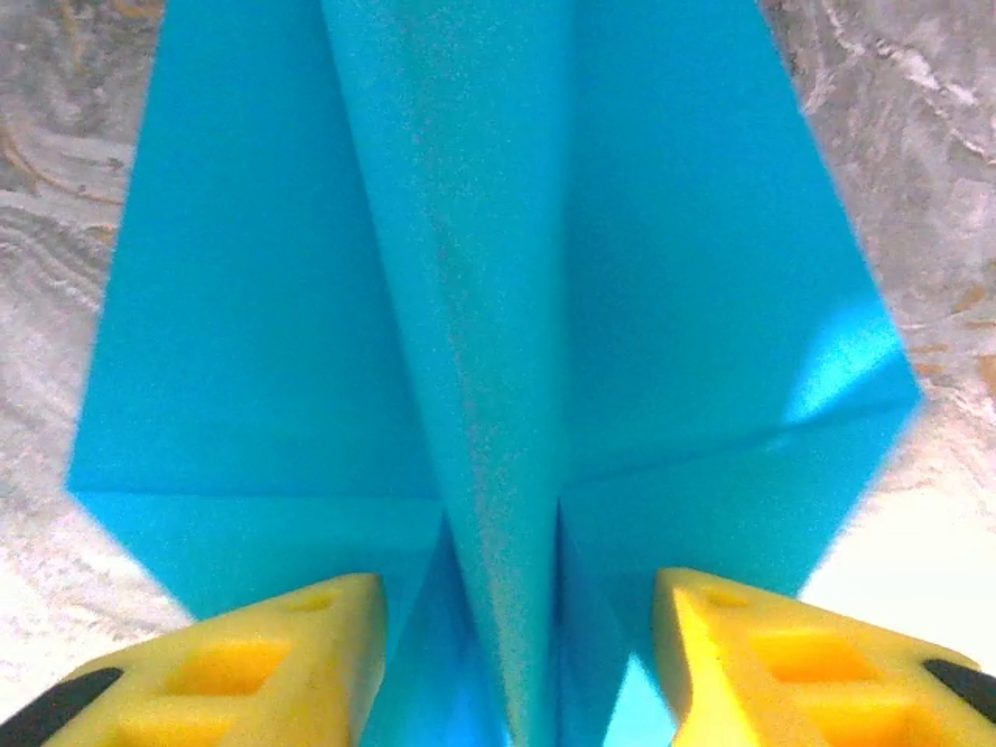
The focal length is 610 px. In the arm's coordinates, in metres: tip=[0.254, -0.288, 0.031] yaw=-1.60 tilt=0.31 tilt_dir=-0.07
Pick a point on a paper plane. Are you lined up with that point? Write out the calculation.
Paper plane: pixel (514, 280)
Spot straight below the gripper: (514, 596)
Offset right in the image: about 0.001 m
Offset up in the image: about 0.049 m
Image right, in the arm's axes = (cos(yaw), sin(yaw)) = (cos(-1.60), sin(-1.60)) = (-0.029, -1.000)
Image up, in the arm's axes = (-sin(yaw), cos(yaw)) = (1.000, -0.029)
Move = offset right * image right + offset up * image up = 0.001 * (-0.029, -1.000) + 0.049 * (1.000, -0.029) = (0.049, -0.002) m
New position = tip + move = (0.254, -0.288) + (0.049, -0.002) = (0.303, -0.290) m
Length of the move = sqrt(0.049^2 + (-0.002)^2) = 0.049 m
Lined up (within 0.02 m)? 0.049 >= 0.02, so no
